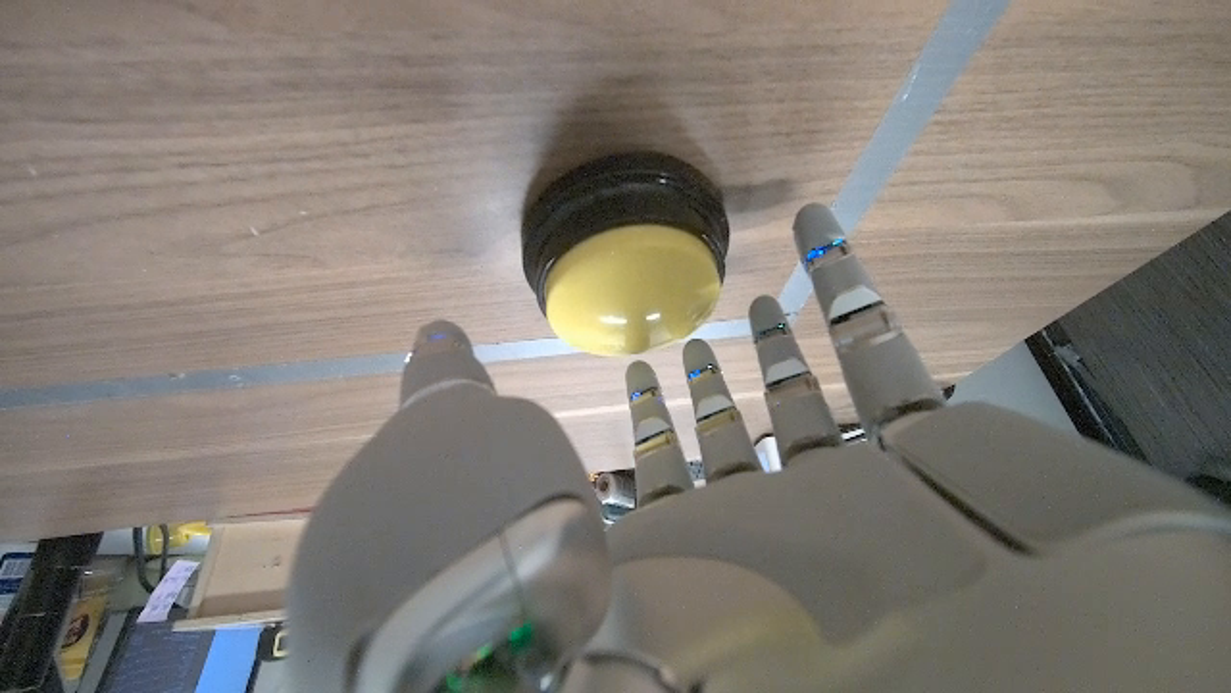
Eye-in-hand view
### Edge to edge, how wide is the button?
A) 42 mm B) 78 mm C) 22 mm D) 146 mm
B)

